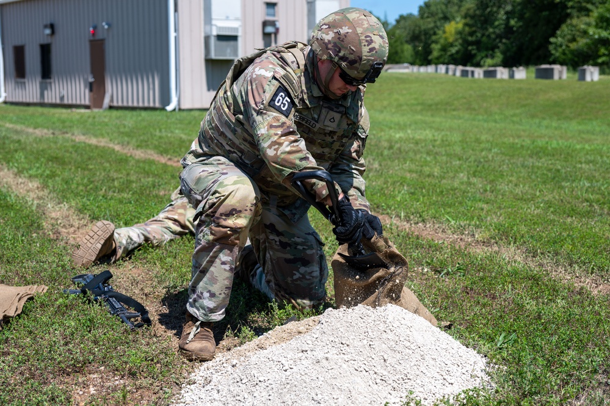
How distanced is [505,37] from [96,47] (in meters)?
51.0

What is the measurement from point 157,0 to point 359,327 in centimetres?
1669

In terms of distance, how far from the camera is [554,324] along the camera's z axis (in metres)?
3.64

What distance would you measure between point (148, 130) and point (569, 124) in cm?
1154

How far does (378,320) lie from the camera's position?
3.17m

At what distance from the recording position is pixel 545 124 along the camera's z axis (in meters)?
17.6

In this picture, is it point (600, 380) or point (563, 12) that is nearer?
point (600, 380)

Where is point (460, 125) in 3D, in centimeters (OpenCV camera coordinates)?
(408, -204, 1672)

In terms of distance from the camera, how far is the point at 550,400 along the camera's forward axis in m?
2.79

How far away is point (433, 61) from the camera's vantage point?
79125 millimetres

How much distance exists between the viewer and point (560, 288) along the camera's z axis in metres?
4.30

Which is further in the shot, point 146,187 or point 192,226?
point 146,187

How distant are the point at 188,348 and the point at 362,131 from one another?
1.66 meters

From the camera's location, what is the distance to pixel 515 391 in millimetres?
2861

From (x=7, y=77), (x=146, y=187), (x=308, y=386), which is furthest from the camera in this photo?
(x=7, y=77)

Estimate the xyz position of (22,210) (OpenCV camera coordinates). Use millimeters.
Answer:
(-2734, 71, 6164)

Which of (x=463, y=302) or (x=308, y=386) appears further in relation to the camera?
(x=463, y=302)

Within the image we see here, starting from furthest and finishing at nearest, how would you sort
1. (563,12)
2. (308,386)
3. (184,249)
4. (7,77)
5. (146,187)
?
1. (563,12)
2. (7,77)
3. (146,187)
4. (184,249)
5. (308,386)

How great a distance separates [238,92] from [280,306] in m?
1.40

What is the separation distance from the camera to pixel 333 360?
9.55ft

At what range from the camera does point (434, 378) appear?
2885mm

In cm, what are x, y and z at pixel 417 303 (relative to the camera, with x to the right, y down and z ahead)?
(64, 57, 363)

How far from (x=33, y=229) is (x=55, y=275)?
1.32 metres
